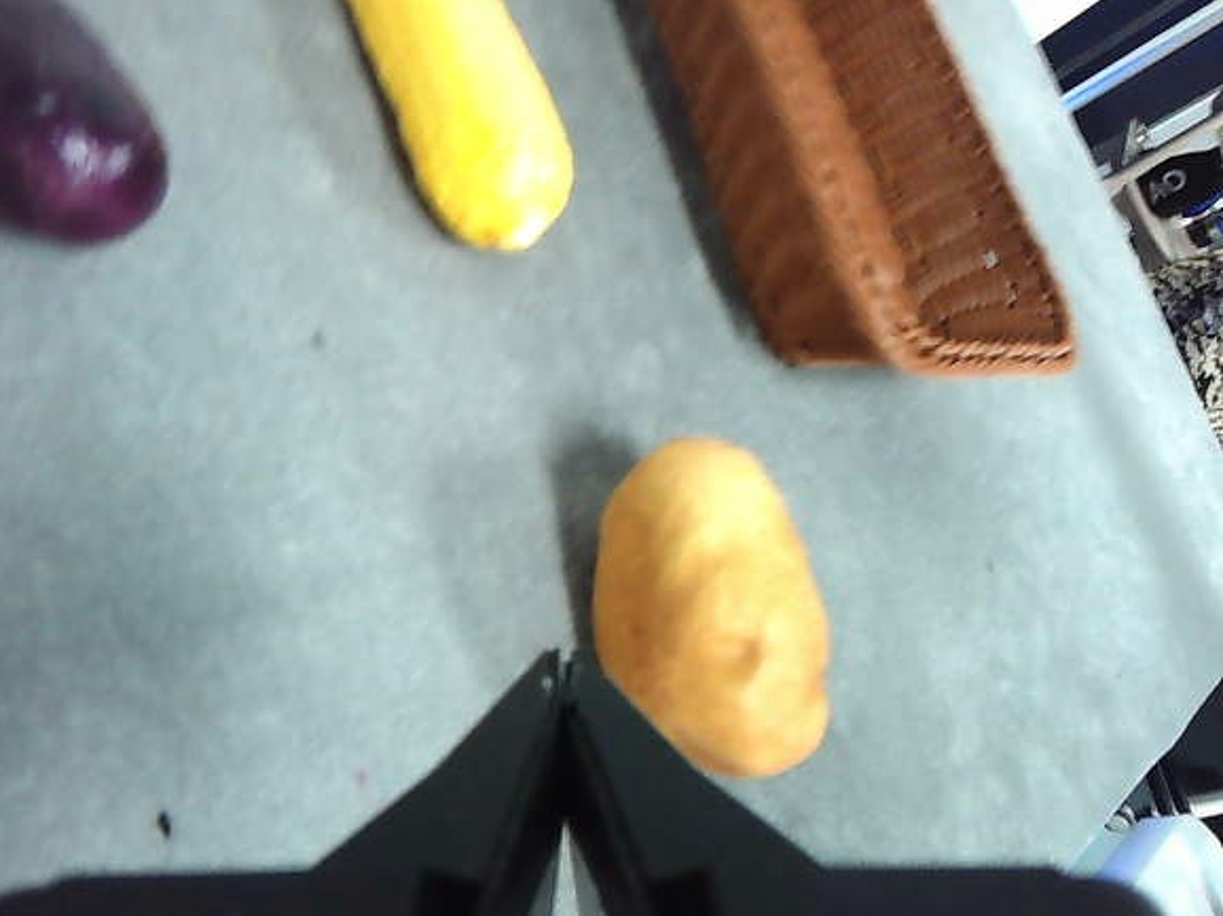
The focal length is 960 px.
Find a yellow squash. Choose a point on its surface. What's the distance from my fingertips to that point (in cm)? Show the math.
Where the fingertips would meet: at (561, 684), depth ≈ 13.3 cm
Yellow squash: at (458, 106), depth ≈ 27.4 cm
Forward = object depth - fingertip depth = 27.4 - 13.3 = 14.1 cm
Right of the fingertips ≈ -2.9 cm
Down from the fingertips ≈ -13.6 cm
Distance = √(forward² + right² + down²) = √(14.1² + (-2.9)² + (-13.6)²) = 19.8 cm
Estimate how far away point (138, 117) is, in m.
0.20
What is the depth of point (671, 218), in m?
0.38
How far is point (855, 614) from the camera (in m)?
0.37
